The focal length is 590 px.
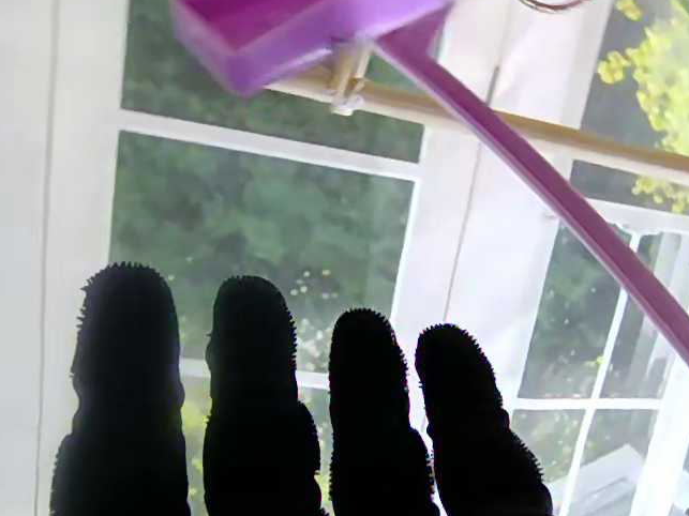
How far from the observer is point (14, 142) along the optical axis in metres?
0.437

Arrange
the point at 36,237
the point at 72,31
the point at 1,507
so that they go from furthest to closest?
the point at 1,507 > the point at 36,237 > the point at 72,31

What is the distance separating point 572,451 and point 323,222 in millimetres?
331

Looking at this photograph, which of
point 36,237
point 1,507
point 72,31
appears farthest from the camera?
point 1,507

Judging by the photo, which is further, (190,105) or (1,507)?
(1,507)

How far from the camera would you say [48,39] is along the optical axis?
1.363ft

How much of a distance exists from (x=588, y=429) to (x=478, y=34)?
1.224 feet

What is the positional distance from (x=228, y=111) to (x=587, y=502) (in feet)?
1.659

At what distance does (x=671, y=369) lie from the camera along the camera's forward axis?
0.534m

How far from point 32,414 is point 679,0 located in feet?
2.013

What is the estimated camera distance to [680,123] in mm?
475

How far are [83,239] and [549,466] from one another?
45.0 centimetres

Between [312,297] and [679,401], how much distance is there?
0.389 m

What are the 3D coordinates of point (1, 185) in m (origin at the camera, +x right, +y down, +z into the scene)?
(-0.237, -0.050, 0.446)

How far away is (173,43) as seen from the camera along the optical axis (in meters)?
0.416

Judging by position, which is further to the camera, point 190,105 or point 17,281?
point 17,281

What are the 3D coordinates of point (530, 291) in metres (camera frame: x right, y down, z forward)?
(0.159, 0.029, 0.483)

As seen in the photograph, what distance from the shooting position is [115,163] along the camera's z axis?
44.0cm

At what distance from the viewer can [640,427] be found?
54.8cm

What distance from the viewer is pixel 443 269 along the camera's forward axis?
46.7cm

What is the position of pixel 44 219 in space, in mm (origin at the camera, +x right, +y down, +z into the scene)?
(-213, -27, 454)

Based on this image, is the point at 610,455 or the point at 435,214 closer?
the point at 435,214

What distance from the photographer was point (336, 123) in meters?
0.431
